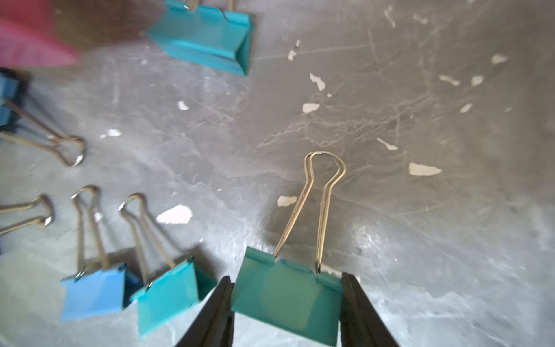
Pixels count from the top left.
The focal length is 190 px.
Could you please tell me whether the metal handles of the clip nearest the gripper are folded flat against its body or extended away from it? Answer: The handles are extended away from the clip's body.
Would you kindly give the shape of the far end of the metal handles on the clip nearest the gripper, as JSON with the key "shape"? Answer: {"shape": "rounded loop"}
I need to know which of the light blue clip located at (92,292) and the teal clip located at (288,297) is farther from the camera. Answer: light blue clip
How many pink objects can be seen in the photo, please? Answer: There is one pink object in view.
Quick one: depth of pixel (405,251) (cm)? A rough figure will do. Digits only. Answer: 11
How much farther than pixel (500,307) is pixel (113,191) from the camera (cm)? A rough figure will do. Digits only. Answer: 3
Where along the depth axis is pixel (132,156), counting from the camera (cm)? A rough figure will do. Digits only. Answer: 13
